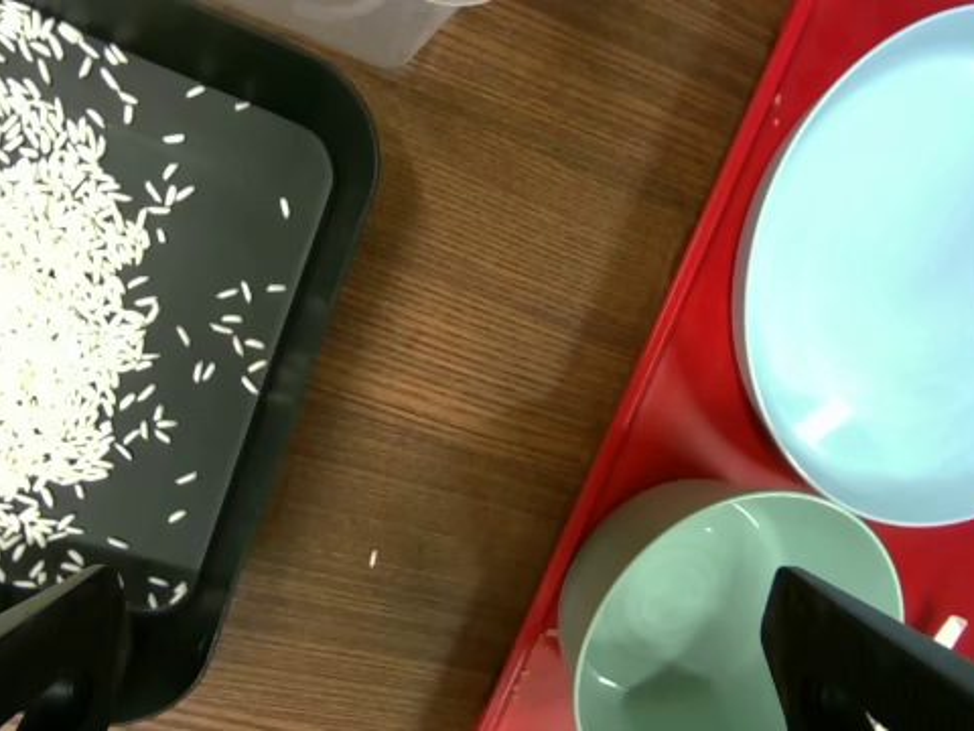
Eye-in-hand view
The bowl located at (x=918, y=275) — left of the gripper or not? no
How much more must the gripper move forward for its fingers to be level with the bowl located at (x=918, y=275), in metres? around 0.167 m
